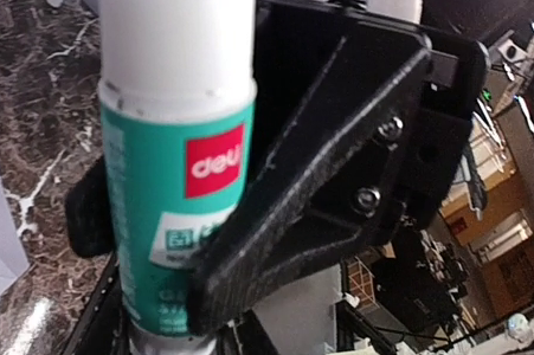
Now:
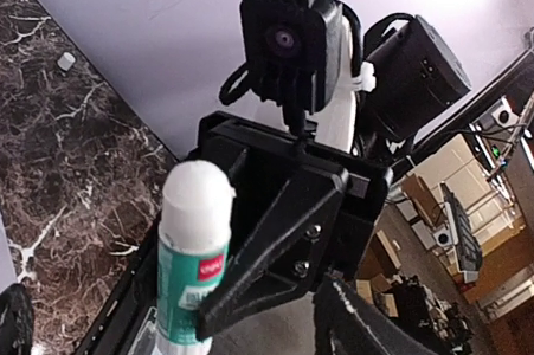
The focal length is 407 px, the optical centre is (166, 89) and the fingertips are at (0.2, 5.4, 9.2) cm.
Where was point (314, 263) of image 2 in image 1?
[386, 193]
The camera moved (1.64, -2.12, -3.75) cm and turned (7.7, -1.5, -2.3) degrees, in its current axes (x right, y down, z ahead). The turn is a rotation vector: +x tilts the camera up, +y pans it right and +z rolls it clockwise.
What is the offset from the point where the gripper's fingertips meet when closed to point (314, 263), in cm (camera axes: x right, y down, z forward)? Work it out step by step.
Match in image 1: (386, 193)
Lens distortion: significant, but it mostly cancels in the depth
Corrected for the turn = (386, 193) rotated by (-7.7, 1.5, 2.3) degrees = (405, 266)
Shift in x = 405 - 314 = 91 px
Pixels from centre = 405 - 166 = 239 px
Depth = (focal length * move right - pixels from centre * move ahead) / shift = (407 * 1.64 - 239 * (-3.75)) / 91 = (667.48 - (-896.25)) / 91 = 1563.73 / 91 = 17.2 cm
Right of the camera: about 7.0 cm
Down from the camera: about 8.2 cm
From the fingertips = (right, down, depth) - fingertips = (7.0, 8.2, 17.2) - (0.2, 5.4, 9.2) = (6.8, 2.8, 8.0) cm
Is that point where the fingertips would close? no
